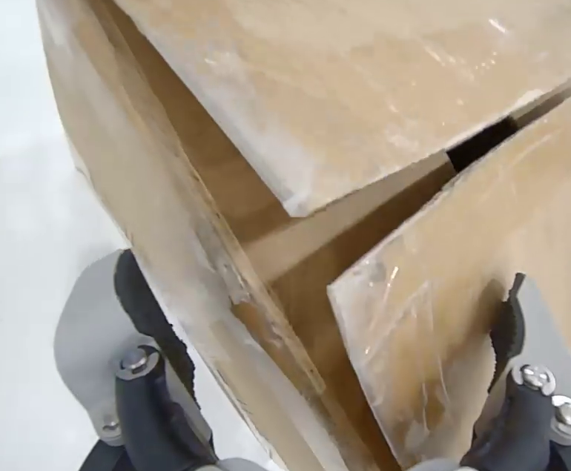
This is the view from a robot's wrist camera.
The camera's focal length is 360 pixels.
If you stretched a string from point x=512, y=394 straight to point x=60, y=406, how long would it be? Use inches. About 9.0 inches
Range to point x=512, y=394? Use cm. About 7.3 centimetres
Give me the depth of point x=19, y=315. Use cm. About 20.9 centimetres
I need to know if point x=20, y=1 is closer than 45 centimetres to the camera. Yes
